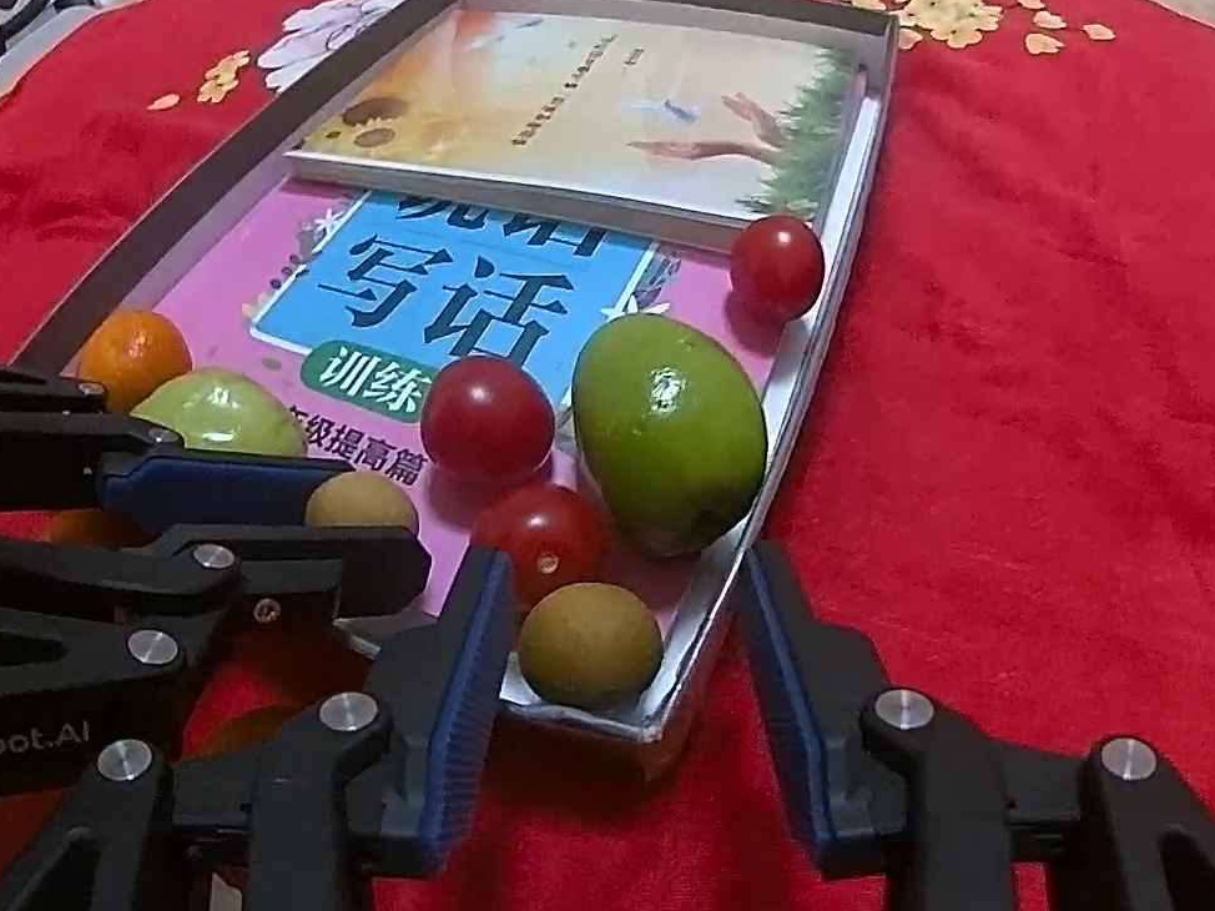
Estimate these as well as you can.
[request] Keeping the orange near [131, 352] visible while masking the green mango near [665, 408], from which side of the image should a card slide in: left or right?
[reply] Right
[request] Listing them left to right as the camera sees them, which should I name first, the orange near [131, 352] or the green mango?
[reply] The orange
